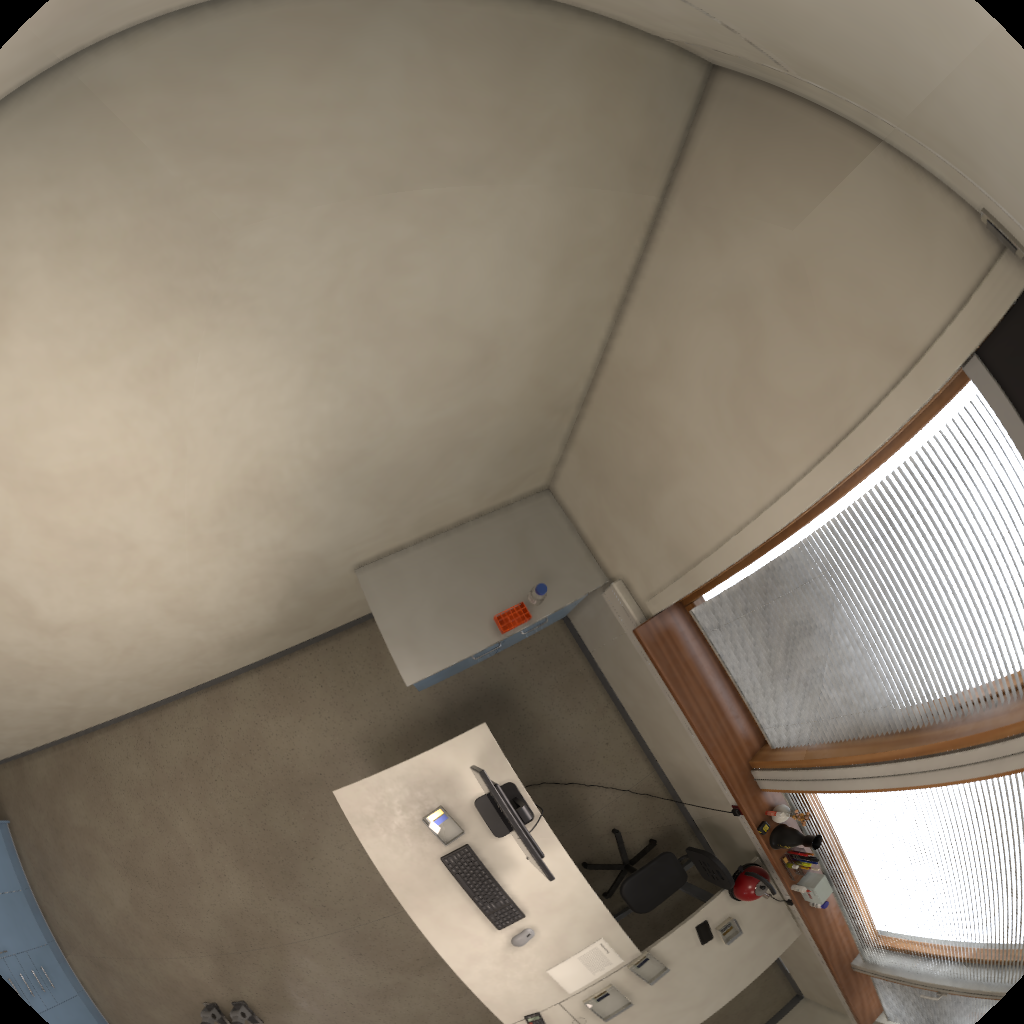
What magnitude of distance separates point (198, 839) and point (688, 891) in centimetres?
296.9

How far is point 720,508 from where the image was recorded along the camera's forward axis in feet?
3.817

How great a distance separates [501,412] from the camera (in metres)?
1.377

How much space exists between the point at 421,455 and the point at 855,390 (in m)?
1.251

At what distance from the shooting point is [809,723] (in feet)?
3.723

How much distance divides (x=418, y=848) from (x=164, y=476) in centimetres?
159.1

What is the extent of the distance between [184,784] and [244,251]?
9.522ft

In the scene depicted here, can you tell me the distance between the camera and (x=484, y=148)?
57.6cm

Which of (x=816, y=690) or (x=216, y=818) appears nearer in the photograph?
(x=816, y=690)

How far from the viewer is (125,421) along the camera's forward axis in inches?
23.88

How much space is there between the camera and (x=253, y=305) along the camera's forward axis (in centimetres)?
62.2

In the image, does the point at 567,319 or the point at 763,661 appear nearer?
the point at 567,319

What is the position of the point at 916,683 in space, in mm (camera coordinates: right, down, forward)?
(1158, 491, 712)

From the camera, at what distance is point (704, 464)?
3.808 ft

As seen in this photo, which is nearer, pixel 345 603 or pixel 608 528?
pixel 608 528

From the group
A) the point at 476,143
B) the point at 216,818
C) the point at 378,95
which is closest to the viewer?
the point at 378,95

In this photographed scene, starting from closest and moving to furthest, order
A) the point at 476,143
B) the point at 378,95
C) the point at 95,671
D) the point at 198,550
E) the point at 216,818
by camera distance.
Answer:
1. the point at 378,95
2. the point at 476,143
3. the point at 198,550
4. the point at 95,671
5. the point at 216,818

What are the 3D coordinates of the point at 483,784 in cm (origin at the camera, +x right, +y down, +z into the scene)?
(-9.9, 94.7, 123.1)

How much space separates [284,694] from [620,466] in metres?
2.262

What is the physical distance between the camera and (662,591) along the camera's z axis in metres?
1.560

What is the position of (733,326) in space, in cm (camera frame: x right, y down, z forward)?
(56.0, -46.9, 87.8)

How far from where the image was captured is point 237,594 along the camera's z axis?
139.9 cm

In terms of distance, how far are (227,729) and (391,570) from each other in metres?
1.627
